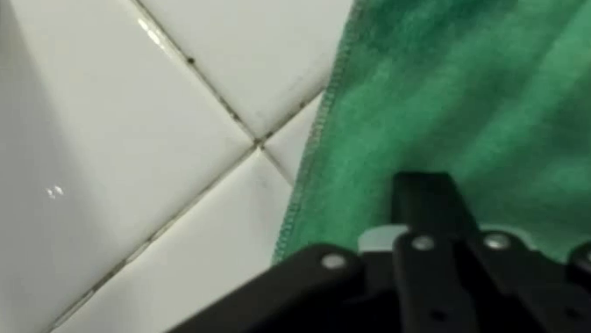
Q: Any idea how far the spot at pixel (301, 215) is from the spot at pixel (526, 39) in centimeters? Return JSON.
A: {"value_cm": 7.5}
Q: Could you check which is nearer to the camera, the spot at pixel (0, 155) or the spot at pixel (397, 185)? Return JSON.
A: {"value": "spot at pixel (397, 185)"}
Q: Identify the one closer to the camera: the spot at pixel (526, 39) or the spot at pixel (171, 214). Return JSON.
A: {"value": "spot at pixel (526, 39)"}
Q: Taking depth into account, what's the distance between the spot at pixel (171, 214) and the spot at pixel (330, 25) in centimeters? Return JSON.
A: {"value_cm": 7.4}
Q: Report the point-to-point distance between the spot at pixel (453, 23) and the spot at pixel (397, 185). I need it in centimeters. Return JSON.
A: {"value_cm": 4.3}
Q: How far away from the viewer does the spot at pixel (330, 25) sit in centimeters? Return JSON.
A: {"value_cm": 17.6}
